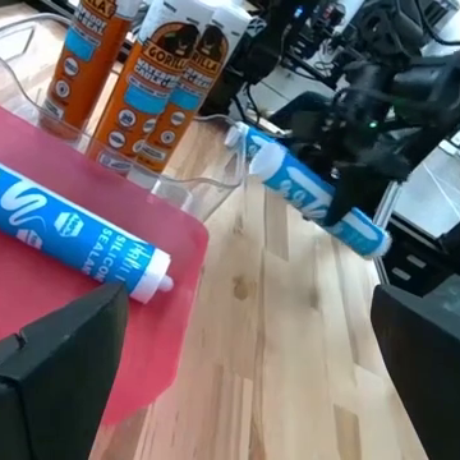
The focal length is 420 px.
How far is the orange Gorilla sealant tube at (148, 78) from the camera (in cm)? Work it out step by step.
Physical span ≈ 4.6 cm
Opposite edges: (124, 66), (172, 90)
Span in the image = √((172 - 124)² + (90 - 66)²) = 54 px
Distance from the camera = focal length · physical span / span in the image = 420 · 4.6 / 54 = 35.8 cm
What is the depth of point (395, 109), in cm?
48.8
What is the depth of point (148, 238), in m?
0.40
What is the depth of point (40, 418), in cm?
6.5
